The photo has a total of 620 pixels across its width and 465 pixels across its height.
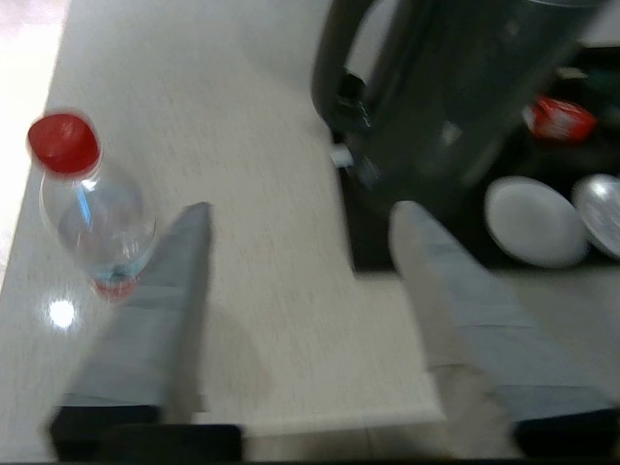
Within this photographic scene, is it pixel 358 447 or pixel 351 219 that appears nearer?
pixel 358 447

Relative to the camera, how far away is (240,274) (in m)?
0.418

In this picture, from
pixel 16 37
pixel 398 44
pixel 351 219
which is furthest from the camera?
pixel 16 37

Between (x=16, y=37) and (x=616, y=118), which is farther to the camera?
(x=16, y=37)

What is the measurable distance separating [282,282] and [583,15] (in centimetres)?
29.9

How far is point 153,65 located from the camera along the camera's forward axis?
0.542 meters

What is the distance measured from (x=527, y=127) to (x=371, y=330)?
284mm

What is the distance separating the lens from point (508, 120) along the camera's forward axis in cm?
36.6

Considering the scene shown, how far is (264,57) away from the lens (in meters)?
0.572

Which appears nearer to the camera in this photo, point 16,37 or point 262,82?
point 262,82

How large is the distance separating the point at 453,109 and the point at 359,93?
86 millimetres

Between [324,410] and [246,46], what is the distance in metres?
0.463

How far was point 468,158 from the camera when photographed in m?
0.395

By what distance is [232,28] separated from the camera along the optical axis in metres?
0.593

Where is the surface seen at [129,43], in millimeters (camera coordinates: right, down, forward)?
(-240, -251, 555)

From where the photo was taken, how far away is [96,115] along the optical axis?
1.612 feet

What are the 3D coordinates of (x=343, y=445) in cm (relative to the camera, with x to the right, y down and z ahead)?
(2.6, 17.6, 35.7)

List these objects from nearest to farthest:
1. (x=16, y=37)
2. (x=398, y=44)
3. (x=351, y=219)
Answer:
(x=398, y=44) < (x=351, y=219) < (x=16, y=37)

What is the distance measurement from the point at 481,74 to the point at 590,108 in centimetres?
25.5

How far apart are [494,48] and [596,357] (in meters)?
0.299

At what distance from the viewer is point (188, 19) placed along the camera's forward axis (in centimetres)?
59.3

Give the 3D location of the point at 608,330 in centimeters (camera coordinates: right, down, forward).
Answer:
(28.0, 9.3, 43.6)

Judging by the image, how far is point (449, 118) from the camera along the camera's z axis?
361 millimetres
